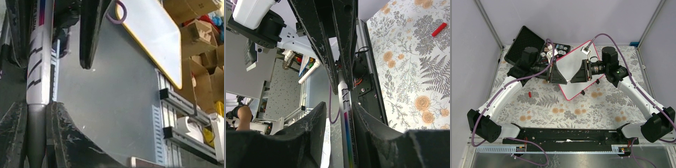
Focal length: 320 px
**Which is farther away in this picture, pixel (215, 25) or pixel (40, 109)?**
pixel (215, 25)

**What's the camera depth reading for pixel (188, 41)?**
about 2277 millimeters

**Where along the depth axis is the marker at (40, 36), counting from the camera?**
about 139 millimeters

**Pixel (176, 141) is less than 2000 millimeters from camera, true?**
yes

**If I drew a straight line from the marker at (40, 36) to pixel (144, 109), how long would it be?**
about 723 millimeters

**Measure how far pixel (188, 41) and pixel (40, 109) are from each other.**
about 2233 millimeters

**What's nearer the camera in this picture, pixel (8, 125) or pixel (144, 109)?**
pixel (8, 125)

